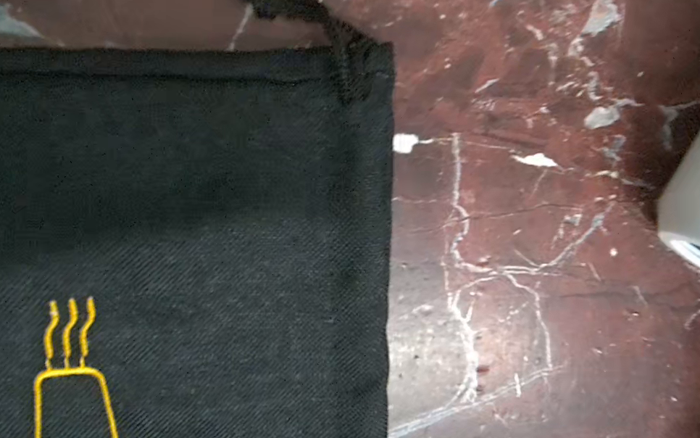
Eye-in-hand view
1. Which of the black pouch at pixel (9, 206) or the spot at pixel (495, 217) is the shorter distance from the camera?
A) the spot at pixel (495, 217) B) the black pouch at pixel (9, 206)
B) the black pouch at pixel (9, 206)
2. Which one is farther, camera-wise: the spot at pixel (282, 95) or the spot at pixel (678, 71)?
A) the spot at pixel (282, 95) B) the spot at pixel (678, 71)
B) the spot at pixel (678, 71)
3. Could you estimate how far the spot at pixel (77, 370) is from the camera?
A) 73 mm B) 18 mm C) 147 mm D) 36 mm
C) 147 mm
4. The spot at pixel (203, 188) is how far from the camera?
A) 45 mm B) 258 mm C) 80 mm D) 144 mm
D) 144 mm
